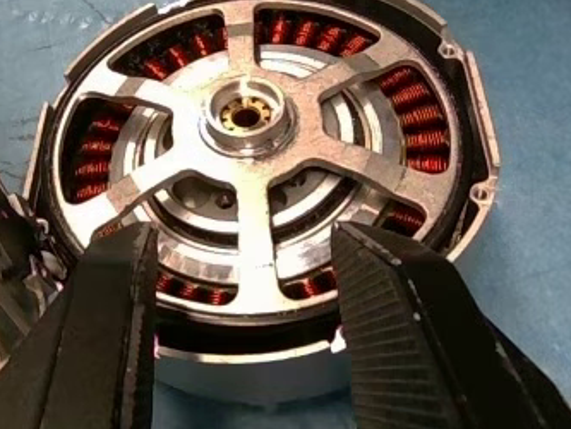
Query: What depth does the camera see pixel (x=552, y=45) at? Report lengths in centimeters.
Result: roughly 17.8 cm
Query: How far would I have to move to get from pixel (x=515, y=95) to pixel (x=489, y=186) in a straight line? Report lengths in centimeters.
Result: roughly 4.8 cm
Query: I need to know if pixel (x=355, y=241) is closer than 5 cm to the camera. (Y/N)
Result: N
